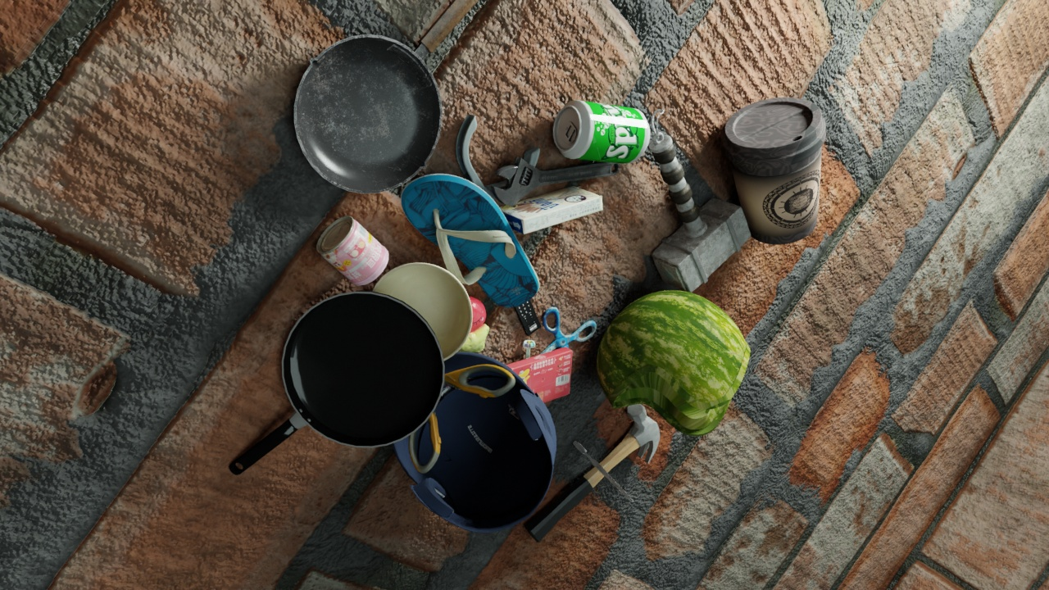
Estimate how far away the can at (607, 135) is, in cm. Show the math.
Edges: (552, 126), (650, 138)
Real span ≈ 15.4 cm
Span in pixels = √((650 - 552)² + (138 - 126)²) = 99 px
Focal length ≈ 750 px
Depth = focal length × real span / span in pixels = 750 × 15.4 / 99 = 116.7 cm
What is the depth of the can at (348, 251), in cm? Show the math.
Edges: (326, 227), (380, 275)
Real span ≈ 9.8 cm
Span in pixels = √((380 - 326)² + (275 - 227)²) = 72 px
Depth = focal length × real span / span in pixels = 750 × 9.8 / 72 = 102.1 cm
